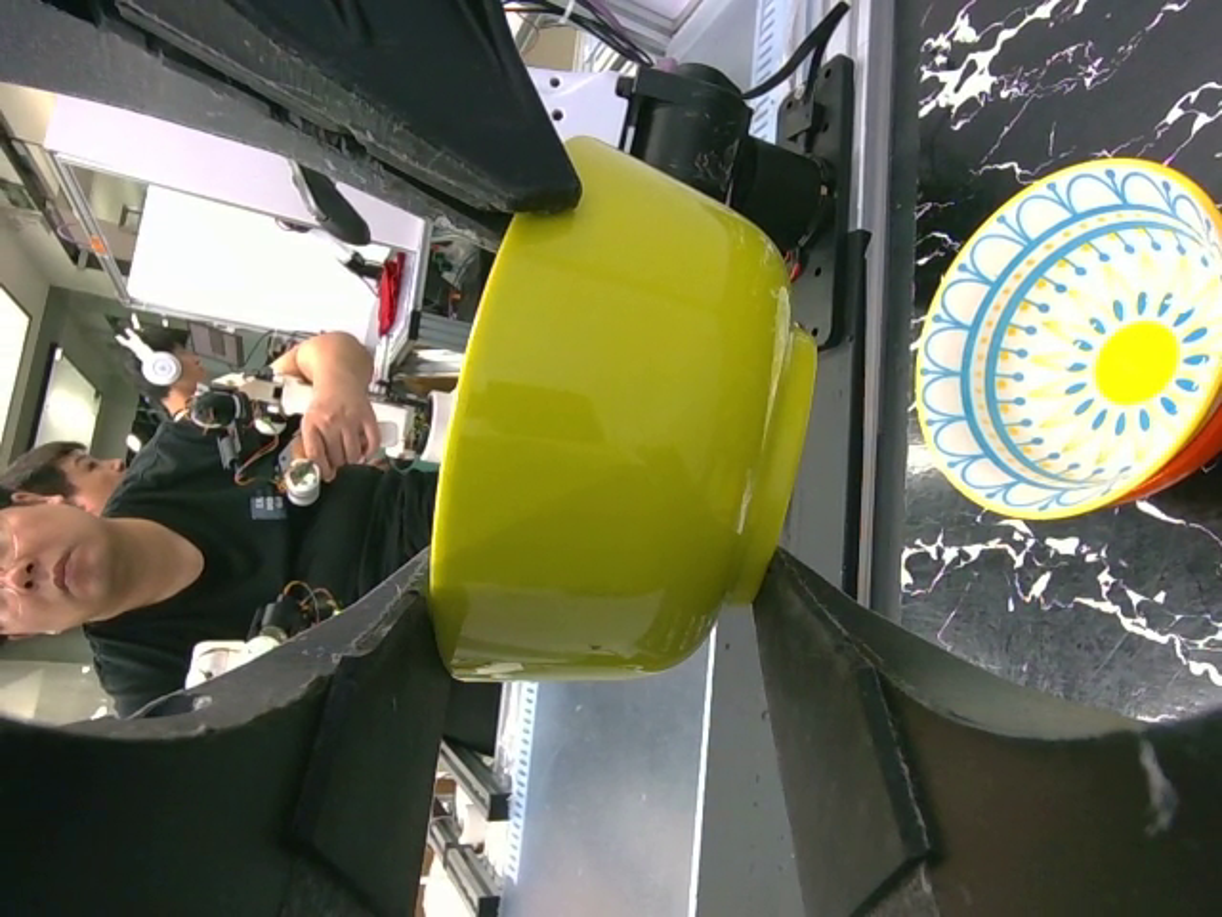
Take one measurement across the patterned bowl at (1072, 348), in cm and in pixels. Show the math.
True span ≈ 12.0 cm
Opposite edges: (1068, 169), (1068, 514)
Span in the image = 514 - 169 = 345 px
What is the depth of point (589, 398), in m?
0.109
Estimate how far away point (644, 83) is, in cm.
40.2
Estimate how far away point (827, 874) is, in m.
0.103
